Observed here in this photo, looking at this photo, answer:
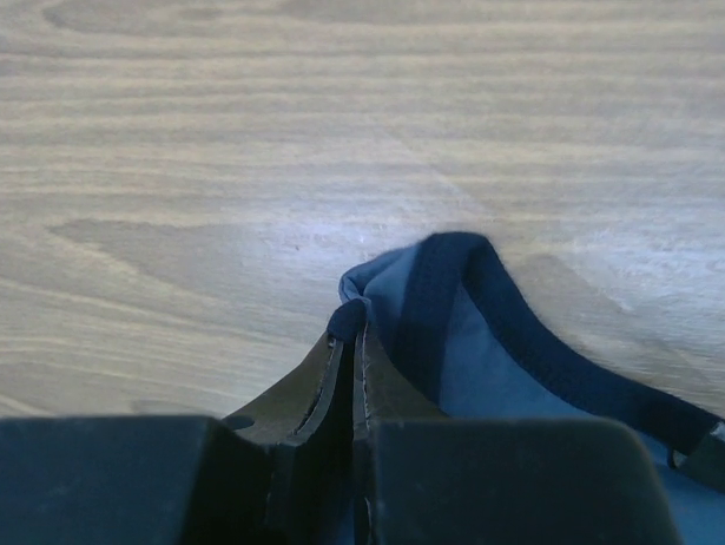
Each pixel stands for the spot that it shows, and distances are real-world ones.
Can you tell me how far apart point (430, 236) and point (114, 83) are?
14.9 cm

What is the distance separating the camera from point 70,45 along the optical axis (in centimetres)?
20.2

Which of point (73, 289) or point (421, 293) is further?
point (73, 289)

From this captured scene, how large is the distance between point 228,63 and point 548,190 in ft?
0.423

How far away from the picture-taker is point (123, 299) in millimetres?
202

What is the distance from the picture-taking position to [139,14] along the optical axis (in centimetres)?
19.1

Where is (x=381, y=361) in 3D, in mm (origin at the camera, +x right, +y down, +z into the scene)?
(4, 20, 107)

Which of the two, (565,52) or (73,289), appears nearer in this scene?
(565,52)

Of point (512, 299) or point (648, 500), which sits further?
point (512, 299)

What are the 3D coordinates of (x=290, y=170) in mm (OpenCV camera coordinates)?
(-27, -38, 176)

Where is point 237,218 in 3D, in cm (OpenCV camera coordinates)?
(-4.9, -2.1, 18.4)

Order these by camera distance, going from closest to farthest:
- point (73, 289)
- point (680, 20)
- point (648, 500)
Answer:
point (648, 500) → point (680, 20) → point (73, 289)

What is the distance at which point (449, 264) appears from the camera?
0.156 metres

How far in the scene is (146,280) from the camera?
19.8cm

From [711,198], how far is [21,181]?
27.3 centimetres

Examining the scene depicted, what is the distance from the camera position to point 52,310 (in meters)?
0.214

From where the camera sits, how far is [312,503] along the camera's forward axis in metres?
0.061

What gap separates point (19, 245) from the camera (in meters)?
0.217

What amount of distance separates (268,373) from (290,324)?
0.022m

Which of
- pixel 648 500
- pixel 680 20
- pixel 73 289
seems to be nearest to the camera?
pixel 648 500

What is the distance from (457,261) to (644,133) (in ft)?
0.227

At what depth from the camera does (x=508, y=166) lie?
15.4 centimetres

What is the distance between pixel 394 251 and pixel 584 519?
13.9cm
